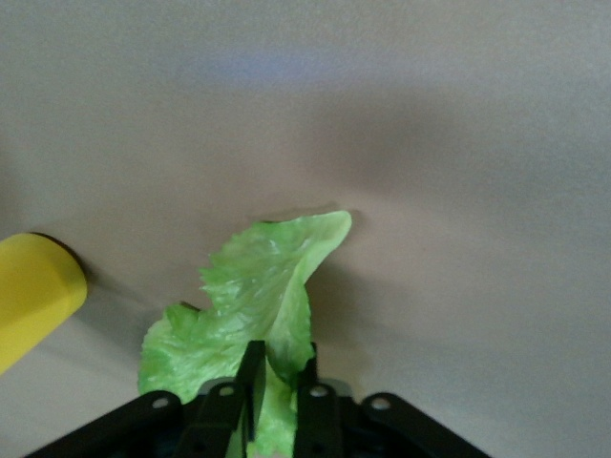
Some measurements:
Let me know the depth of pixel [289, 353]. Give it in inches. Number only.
5.5
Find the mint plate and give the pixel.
not visible
